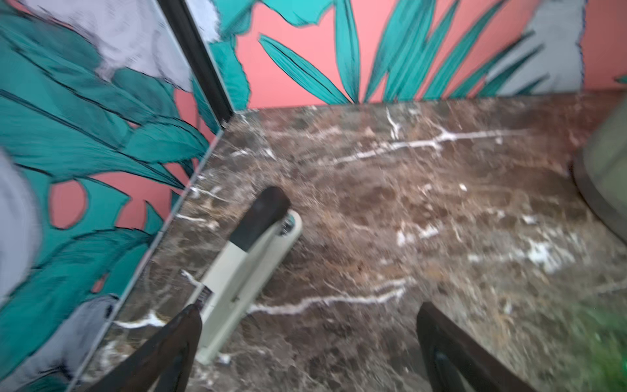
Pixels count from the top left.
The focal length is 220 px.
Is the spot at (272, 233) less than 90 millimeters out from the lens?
No.
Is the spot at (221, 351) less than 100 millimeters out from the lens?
No.
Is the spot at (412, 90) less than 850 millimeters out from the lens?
Yes.
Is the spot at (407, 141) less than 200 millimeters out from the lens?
No.
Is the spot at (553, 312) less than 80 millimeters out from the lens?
No.
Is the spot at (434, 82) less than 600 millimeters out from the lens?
Yes.
